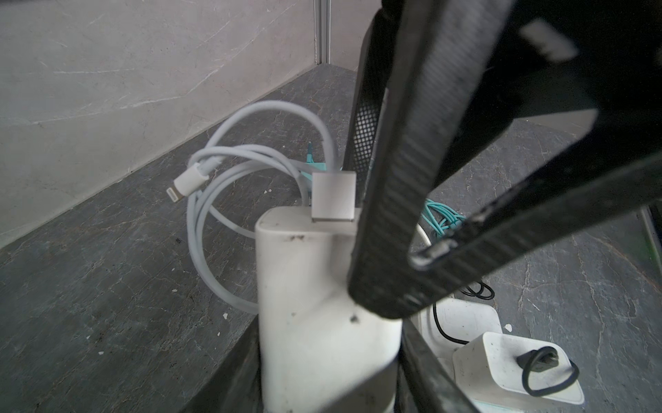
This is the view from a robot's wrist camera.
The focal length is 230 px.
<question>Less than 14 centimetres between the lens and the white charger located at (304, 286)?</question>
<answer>Yes</answer>
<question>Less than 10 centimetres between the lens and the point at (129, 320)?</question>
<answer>No</answer>
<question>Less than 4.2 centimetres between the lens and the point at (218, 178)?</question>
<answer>No</answer>
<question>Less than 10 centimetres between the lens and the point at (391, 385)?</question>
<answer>Yes</answer>
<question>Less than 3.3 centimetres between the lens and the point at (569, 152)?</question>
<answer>No</answer>
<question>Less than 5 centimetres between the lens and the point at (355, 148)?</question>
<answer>No</answer>
